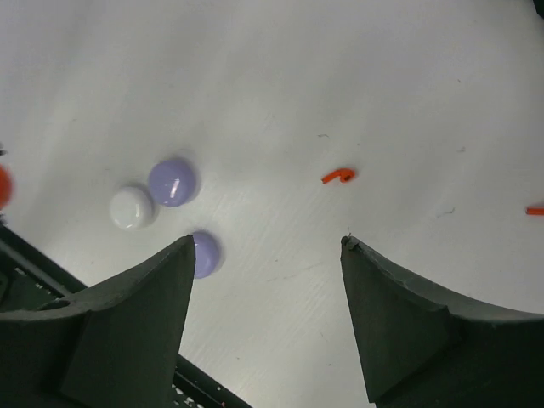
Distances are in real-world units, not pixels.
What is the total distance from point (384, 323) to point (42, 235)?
452 millimetres

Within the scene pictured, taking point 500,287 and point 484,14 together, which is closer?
point 484,14

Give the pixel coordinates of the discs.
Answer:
(172, 182)

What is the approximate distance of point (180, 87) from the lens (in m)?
0.342

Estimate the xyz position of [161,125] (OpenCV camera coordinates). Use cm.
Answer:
(-11.7, -8.5, 35.3)

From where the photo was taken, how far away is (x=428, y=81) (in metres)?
0.293

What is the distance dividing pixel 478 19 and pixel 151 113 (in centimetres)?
31.7

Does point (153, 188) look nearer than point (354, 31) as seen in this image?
No

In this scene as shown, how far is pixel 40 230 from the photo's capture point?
0.411 metres

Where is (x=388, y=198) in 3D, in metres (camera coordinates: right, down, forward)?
(0.112, -0.006, 0.317)

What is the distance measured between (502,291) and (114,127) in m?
0.429

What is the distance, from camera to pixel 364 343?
0.114m

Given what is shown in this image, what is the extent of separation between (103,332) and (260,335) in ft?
1.073

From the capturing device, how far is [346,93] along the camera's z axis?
30.9cm

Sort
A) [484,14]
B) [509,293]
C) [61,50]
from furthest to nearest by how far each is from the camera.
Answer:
[61,50] > [509,293] > [484,14]

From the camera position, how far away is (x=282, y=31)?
312 mm

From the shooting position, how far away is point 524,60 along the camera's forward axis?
275 mm

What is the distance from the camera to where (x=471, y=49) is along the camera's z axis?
0.924 ft
